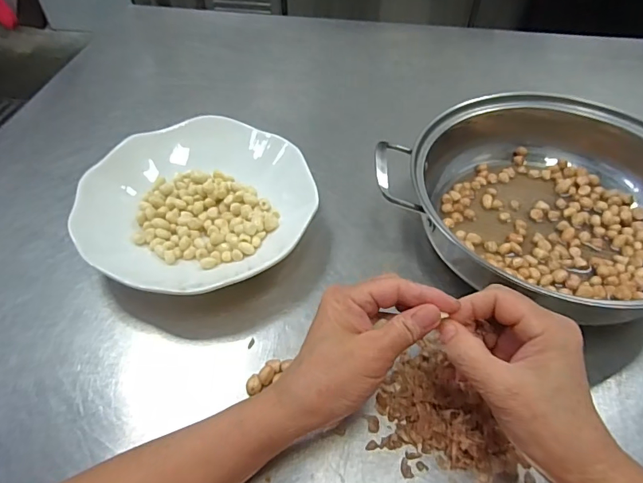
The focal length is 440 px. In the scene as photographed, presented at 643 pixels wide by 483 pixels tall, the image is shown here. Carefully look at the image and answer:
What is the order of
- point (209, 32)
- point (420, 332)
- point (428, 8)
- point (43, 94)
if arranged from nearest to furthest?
point (420, 332), point (43, 94), point (209, 32), point (428, 8)

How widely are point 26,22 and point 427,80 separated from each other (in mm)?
2301

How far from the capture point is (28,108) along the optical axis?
594mm

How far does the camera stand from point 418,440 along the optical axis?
12.49 inches

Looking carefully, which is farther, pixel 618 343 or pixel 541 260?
pixel 541 260

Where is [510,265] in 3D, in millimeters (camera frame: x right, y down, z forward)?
(176, 22, 409)

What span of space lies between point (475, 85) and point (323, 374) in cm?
50.3

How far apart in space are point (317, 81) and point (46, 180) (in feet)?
1.227

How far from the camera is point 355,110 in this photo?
0.594m

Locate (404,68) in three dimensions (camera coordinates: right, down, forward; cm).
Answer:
(12.1, -25.3, 64.3)

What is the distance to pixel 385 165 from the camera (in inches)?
15.47

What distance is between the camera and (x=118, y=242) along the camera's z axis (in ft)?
1.360

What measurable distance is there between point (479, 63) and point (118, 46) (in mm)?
562

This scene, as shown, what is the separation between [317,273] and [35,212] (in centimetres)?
31.9

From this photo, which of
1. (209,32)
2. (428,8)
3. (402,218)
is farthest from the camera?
(428,8)

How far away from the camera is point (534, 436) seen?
24.1 cm

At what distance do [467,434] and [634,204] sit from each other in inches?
12.40

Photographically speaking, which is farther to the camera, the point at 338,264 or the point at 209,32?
the point at 209,32

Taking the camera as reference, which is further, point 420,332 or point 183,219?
point 183,219

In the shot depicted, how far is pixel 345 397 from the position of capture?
266 mm

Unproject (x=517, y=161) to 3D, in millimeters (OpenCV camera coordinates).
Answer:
(225, -92, 504)

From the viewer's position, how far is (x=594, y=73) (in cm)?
61.7

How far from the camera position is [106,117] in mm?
573
